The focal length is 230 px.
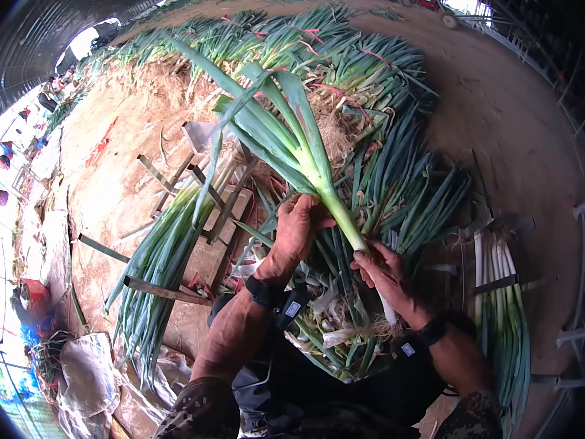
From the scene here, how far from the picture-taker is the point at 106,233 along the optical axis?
105.0 cm

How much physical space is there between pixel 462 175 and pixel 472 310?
727 millimetres

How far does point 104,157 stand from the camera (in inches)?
53.87

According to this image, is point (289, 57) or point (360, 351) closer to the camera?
point (360, 351)

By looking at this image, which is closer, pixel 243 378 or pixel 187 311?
pixel 243 378

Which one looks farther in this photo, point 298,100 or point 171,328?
point 171,328

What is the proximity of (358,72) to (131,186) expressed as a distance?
1.467 m

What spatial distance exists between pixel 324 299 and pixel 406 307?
1.319 ft

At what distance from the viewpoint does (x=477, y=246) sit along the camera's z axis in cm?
59.1

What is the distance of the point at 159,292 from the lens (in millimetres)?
522

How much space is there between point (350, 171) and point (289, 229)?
699 millimetres

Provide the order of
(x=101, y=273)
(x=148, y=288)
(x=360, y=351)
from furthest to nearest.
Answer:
(x=101, y=273), (x=360, y=351), (x=148, y=288)

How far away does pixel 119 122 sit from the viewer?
158.7cm

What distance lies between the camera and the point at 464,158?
973 millimetres

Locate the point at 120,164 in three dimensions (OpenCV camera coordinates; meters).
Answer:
(-1.305, -0.416, 1.300)

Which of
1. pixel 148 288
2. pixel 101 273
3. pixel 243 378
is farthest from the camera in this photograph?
pixel 101 273

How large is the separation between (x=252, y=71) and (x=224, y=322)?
406 mm

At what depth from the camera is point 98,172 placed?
1287 millimetres

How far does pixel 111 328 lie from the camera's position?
78.2 centimetres

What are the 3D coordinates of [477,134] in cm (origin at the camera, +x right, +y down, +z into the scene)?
(128.7, -58.4, 107.5)

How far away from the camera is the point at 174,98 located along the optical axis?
1371mm

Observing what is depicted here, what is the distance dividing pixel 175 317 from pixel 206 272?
259 millimetres

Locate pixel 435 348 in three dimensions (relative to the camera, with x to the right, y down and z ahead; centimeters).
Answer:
(23.2, 21.0, 26.4)
